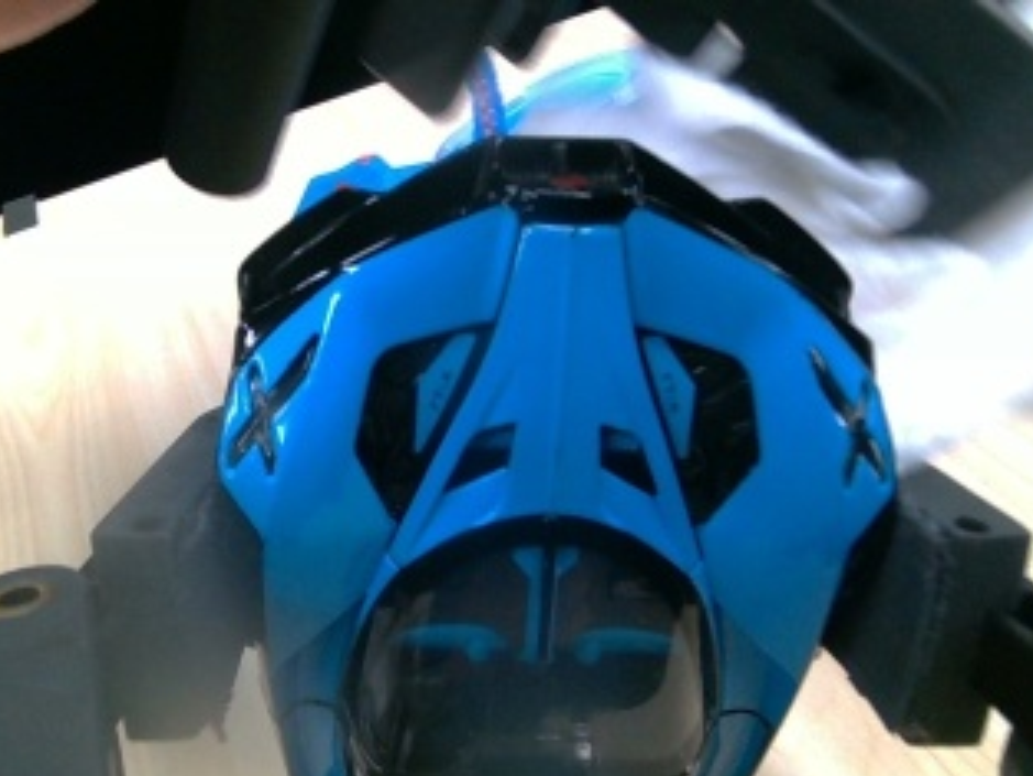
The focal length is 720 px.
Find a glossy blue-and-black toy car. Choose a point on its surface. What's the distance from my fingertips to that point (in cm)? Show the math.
Where the fingertips would meet: pixel (510, 450), depth ~ 11.2 cm
Glossy blue-and-black toy car: pixel (549, 411), depth ~ 6.4 cm
Ahead = object depth - fingertip depth = 6.4 - 11.2 = -4.8 cm
Right of the fingertips ~ 0.0 cm
Down from the fingertips ~ -0.7 cm
Total distance = sqrt(ahead**2 + right**2 + down**2) = sqrt((-4.8)**2 + 0.0**2 + (-0.7)**2) = 4.9 cm
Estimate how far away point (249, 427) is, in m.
0.07
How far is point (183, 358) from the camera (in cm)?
32.5
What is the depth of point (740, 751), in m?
0.08
